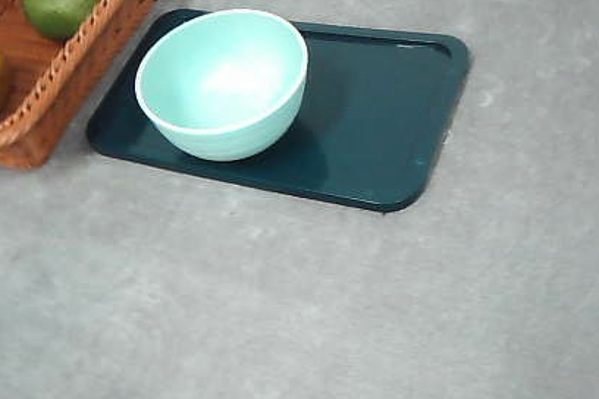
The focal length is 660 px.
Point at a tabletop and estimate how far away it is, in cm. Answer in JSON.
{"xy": [245, 313], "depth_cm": 41.6}
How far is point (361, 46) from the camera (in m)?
0.52
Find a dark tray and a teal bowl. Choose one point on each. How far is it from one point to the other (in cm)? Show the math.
Dark tray: at (386, 115), depth ≈ 47.4 cm
Teal bowl: at (220, 82), depth ≈ 50.4 cm
Offset in the image plane ≈ 12.4 cm
Depth offset = 50.4 - 47.4 = 3.0 cm
Straight-line distance = sqrt(offset in the image plane^2 + depth offset^2) = sqrt(12.4^2 + 3.0^2) = 12.8 cm
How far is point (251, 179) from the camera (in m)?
0.47
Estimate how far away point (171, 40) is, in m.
0.48
